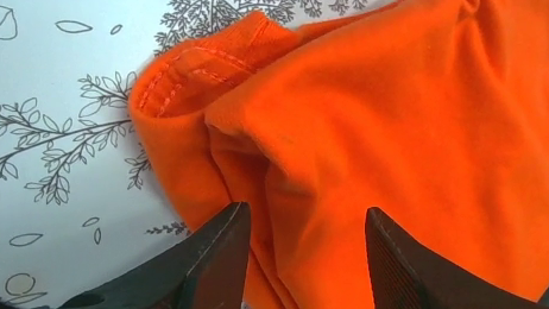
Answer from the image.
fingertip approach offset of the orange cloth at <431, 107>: 6 cm.
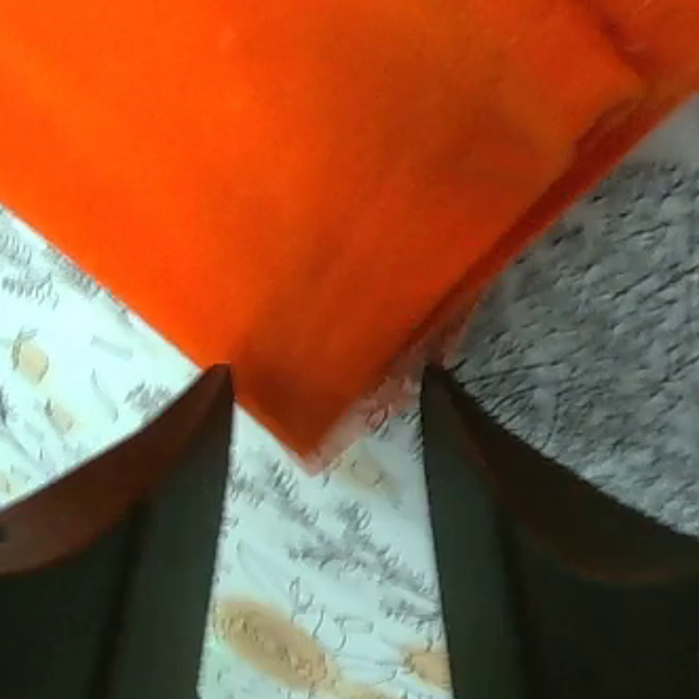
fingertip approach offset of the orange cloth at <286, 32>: 3 cm.
